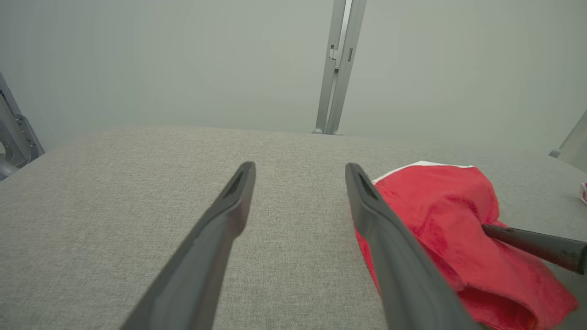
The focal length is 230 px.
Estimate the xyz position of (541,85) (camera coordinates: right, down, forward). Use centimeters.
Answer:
(82.7, -24.1, 69.8)

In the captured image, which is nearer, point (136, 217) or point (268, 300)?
point (268, 300)

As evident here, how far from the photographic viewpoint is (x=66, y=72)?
2.109ft

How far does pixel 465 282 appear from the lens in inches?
6.11

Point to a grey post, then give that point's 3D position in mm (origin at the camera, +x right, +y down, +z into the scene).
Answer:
[336,68], at (132, -265, 667)

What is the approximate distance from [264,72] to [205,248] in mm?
668

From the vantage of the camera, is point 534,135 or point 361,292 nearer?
point 361,292

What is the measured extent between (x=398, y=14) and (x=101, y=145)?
0.738 meters

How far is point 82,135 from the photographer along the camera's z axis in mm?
404

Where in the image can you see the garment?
(440, 215)

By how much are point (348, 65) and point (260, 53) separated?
0.258 m

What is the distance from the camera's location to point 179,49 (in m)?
0.627

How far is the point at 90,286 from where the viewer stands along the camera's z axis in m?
0.173

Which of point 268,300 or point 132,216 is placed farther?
point 132,216

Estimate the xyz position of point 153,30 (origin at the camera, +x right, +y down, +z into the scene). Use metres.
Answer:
(-0.381, -0.348, 0.598)

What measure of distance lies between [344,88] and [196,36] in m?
0.451

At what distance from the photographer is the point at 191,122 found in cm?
74.5

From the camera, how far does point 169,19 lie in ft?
1.924

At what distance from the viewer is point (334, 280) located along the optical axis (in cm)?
19.5
